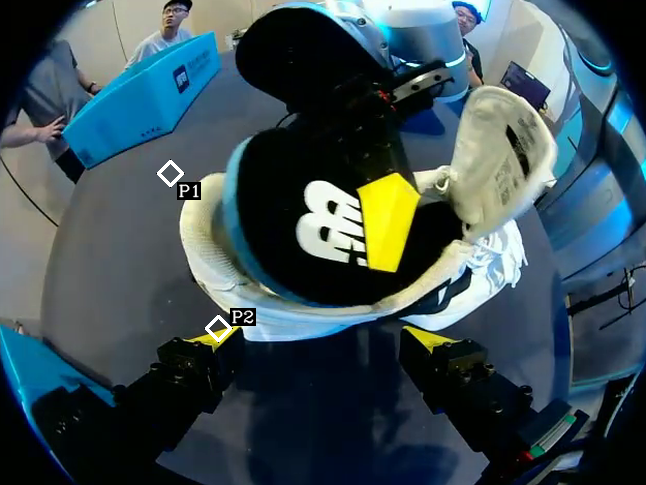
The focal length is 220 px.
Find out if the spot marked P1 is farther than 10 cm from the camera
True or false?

true

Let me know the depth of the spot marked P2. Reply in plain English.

The spot marked P2 sits 16.2 cm from the camera.

